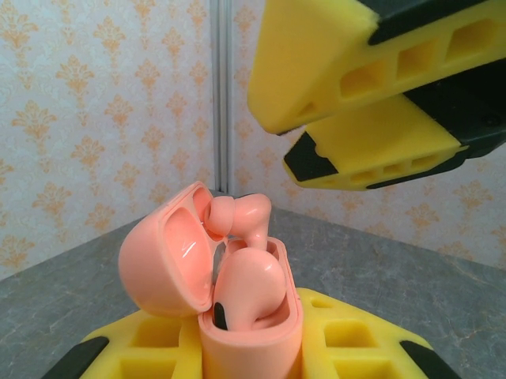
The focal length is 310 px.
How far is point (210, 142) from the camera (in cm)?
79.6
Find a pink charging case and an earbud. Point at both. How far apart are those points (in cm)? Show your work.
Pink charging case: pixel (168, 252), depth ≈ 5.3 cm
Earbud: pixel (250, 288), depth ≈ 6.0 cm
Difference in the image plane ≈ 1.6 cm
Depth difference = 6.0 - 5.3 = 0.7 cm
Straight-line distance = √(difference in the image plane² + depth difference²) = √(1.6² + 0.7²) = 1.7 cm
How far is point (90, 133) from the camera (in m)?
0.527
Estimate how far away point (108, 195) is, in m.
0.581
